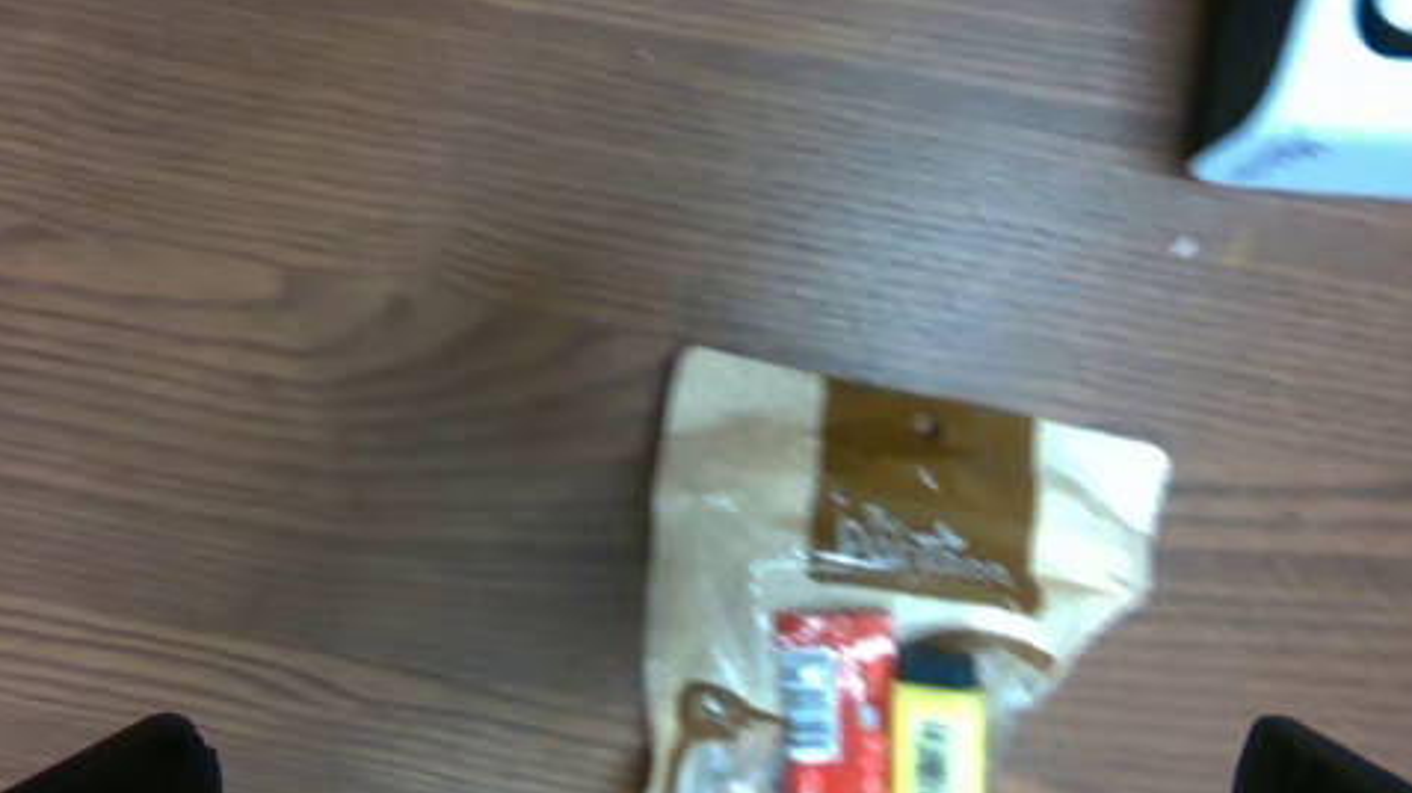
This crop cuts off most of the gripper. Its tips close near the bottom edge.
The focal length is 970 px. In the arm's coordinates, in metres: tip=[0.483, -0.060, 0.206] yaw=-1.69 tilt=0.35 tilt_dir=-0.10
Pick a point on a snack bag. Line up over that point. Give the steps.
Snack bag: at (948, 516)
Spot straight below the gripper: (705, 485)
Offset right in the picture ≈ 0.071 m
Offset up in the picture ≈ -0.010 m
Picture right, in the arm's axes = (cos(yaw), sin(yaw)) = (cos(-1.69), sin(-1.69)) = (-0.119, -0.993)
Picture up, in the arm's axes = (-sin(yaw), cos(yaw)) = (0.993, -0.119)
Move = offset right × picture right + offset up × picture up = 0.071 × (-0.119, -0.993) + (-0.010) × (0.993, -0.119) = (-0.018, -0.069) m
New position = tip + move = (0.483, -0.060) + (-0.018, -0.069) = (0.465, -0.129) m
Distance to move = √((-0.018)² + (-0.069)²) = 0.071 m
Lined up already (within 0.02 m)? 0.071 ≥ 0.02, so no
